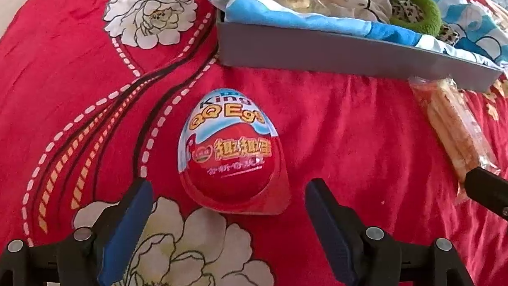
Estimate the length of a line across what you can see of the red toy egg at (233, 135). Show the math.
Real size ≈ 6.0 cm
Endpoints: (233, 90), (233, 212)
Apparent size = 212 - 90 = 122 px
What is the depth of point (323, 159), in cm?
14.3
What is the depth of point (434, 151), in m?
0.139
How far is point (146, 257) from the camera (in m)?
0.111
